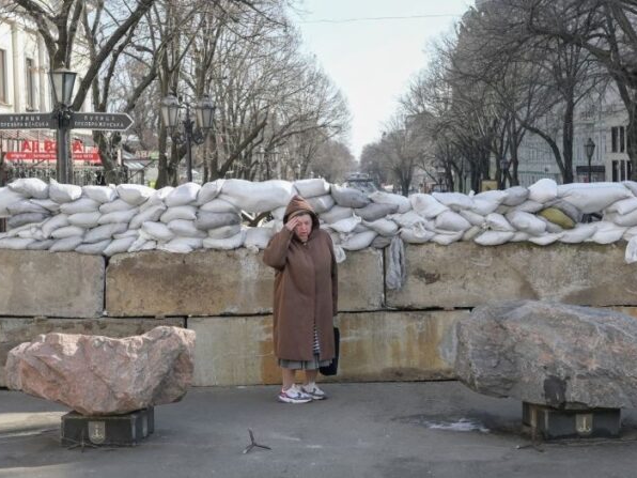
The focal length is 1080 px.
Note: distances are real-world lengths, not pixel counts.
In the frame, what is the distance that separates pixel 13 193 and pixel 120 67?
28597 mm

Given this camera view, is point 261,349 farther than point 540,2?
No

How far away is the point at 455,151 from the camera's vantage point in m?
73.0

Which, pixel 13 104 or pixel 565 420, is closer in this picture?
pixel 565 420

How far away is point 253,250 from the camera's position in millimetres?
8352

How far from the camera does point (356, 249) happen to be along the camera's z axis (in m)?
8.37

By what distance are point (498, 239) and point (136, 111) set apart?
117 feet

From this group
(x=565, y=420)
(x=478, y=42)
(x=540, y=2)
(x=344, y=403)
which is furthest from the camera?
(x=478, y=42)

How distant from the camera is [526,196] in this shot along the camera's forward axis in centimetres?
844

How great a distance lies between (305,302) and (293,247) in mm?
402

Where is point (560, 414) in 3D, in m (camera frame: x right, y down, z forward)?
(1.46, 1.06, 6.49)

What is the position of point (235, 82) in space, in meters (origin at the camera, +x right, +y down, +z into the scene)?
(-3.16, -5.97, 41.38)

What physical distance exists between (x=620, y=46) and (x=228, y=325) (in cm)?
1938

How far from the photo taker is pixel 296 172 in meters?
79.6

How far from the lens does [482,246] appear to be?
8446 millimetres

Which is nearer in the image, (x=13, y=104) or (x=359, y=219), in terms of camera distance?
(x=359, y=219)

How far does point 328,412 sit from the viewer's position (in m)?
7.50

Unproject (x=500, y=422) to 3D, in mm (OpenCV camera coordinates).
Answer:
(1209, 1220, 7135)

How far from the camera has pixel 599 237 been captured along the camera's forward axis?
8.39 metres

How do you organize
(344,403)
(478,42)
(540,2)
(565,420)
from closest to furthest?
(565,420) < (344,403) < (540,2) < (478,42)

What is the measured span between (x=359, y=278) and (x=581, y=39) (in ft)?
41.0

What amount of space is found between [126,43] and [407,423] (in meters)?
14.4

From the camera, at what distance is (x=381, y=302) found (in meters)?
8.41
